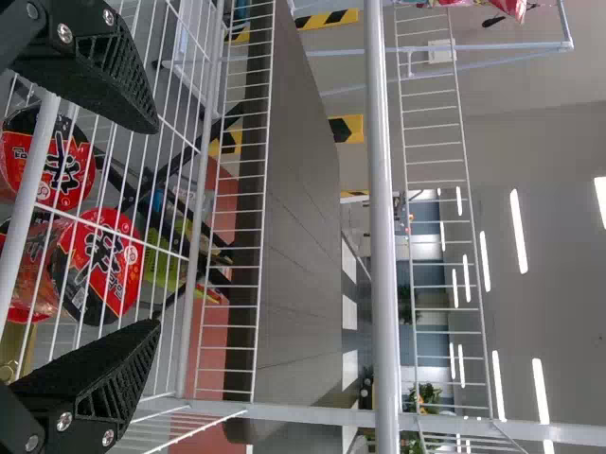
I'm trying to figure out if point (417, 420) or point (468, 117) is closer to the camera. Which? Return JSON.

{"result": "point (417, 420)"}

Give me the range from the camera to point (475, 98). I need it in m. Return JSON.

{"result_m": 1.56}

